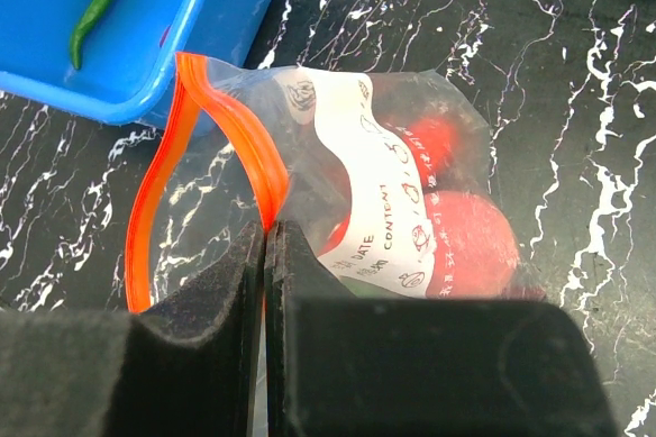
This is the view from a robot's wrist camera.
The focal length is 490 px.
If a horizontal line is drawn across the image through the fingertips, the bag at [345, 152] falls above it.
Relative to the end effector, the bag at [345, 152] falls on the right.
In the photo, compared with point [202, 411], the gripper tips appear higher.
